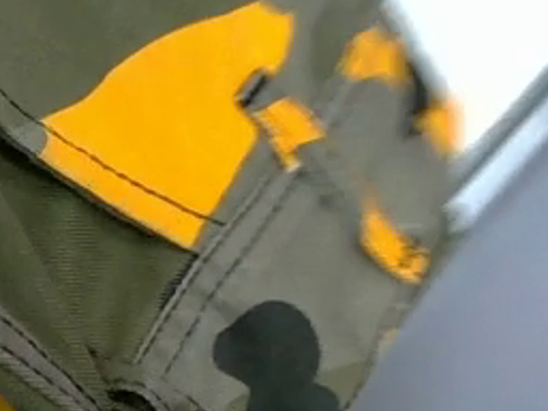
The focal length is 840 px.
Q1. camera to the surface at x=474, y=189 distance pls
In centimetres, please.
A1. Approximately 28.7 cm

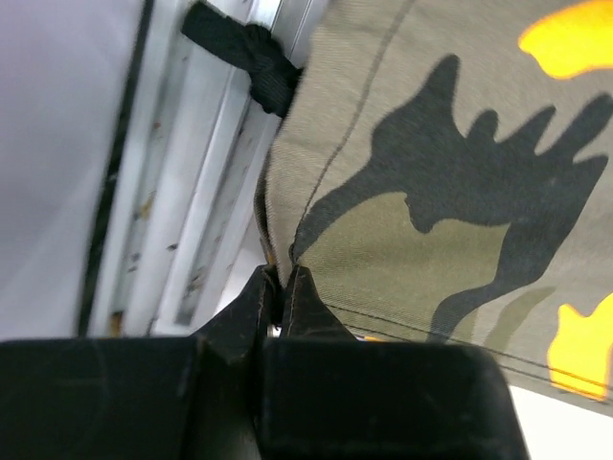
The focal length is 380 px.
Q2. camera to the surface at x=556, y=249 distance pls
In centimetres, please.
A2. Approximately 17.6 cm

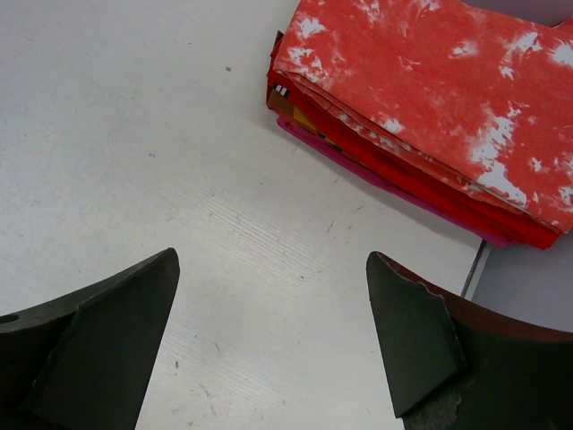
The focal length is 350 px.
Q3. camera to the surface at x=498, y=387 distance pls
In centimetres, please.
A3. Approximately 6.1 cm

